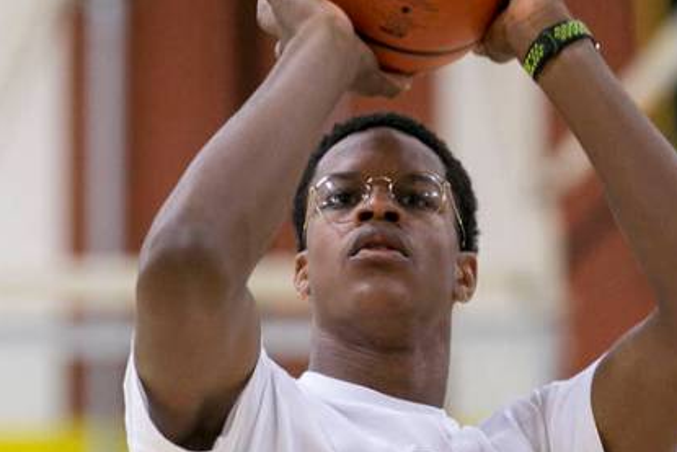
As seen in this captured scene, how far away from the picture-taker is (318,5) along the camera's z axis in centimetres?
473

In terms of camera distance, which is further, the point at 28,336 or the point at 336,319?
the point at 28,336

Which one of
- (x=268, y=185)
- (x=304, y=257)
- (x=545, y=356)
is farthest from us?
(x=545, y=356)

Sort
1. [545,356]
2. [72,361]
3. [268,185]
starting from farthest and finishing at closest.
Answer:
[72,361] > [545,356] > [268,185]

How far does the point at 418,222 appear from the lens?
4.79 m

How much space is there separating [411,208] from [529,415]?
0.28 meters

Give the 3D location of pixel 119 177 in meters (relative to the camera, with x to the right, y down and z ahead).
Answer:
(-0.73, -0.16, 14.39)

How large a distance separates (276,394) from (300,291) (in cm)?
49

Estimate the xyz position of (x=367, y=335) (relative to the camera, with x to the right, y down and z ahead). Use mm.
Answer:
(33, 121, 4781)

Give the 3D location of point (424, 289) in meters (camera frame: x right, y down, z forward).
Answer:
(0.10, 0.07, 4.75)

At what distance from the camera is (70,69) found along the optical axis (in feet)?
47.6

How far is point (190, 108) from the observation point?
566 inches

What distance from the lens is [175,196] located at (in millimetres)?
4164

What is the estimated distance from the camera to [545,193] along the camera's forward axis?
39.9 feet

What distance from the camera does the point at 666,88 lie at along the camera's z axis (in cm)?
1399

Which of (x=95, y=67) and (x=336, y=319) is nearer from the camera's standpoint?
(x=336, y=319)

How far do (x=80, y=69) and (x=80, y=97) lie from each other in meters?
0.09

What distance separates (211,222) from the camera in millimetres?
4110

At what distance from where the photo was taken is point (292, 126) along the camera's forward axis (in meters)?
4.29

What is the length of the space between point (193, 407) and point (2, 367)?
10104 millimetres

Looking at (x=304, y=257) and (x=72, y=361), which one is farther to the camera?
(x=72, y=361)

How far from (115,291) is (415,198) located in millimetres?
7316

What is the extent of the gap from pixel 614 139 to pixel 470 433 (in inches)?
14.9
